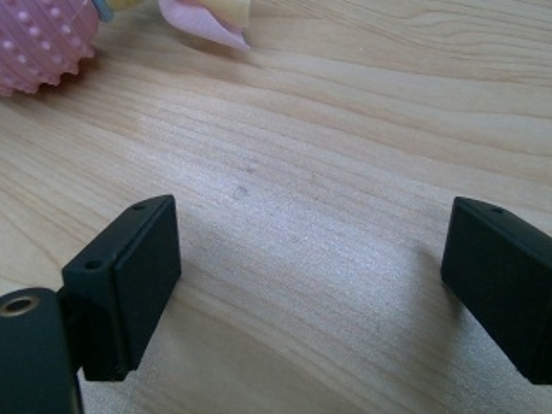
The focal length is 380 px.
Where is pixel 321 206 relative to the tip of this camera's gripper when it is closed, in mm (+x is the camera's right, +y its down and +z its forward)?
(4, -7, 0)

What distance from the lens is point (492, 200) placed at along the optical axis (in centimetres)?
11.2

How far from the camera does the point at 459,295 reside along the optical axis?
9.1cm

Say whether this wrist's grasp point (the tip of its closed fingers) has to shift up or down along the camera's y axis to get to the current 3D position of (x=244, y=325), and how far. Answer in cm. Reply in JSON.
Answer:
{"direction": "down", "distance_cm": 2.4}

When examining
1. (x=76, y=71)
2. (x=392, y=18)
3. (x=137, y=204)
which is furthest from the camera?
(x=392, y=18)

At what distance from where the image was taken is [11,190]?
11.7cm

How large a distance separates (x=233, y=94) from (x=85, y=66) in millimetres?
59

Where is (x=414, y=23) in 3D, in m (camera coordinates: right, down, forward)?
(0.057, -0.075, 0.151)

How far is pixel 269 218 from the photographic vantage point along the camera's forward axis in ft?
0.36

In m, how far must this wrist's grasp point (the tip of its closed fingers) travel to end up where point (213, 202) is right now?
0.03

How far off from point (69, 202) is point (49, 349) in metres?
0.07

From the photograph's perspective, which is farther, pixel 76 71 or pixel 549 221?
pixel 76 71

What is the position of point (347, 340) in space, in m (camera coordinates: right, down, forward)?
(0.018, 0.034, 0.094)

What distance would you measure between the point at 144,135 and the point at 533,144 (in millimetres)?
130

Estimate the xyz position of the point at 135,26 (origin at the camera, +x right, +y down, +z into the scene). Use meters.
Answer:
(-0.057, -0.074, 0.153)

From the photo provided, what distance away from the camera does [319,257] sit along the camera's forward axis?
105mm

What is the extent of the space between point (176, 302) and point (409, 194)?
0.07 metres

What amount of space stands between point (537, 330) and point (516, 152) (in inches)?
3.04

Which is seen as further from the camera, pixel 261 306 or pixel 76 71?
pixel 76 71

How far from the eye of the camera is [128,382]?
0.09m

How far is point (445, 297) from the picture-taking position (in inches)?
3.89

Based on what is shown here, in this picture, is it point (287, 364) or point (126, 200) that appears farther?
point (126, 200)

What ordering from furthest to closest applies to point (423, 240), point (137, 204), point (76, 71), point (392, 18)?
point (392, 18) > point (76, 71) > point (423, 240) > point (137, 204)

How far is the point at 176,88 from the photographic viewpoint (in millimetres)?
136

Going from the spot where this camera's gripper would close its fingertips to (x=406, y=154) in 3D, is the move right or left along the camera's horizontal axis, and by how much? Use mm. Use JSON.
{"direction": "right", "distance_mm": 32}

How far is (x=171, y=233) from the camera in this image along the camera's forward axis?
0.09 meters
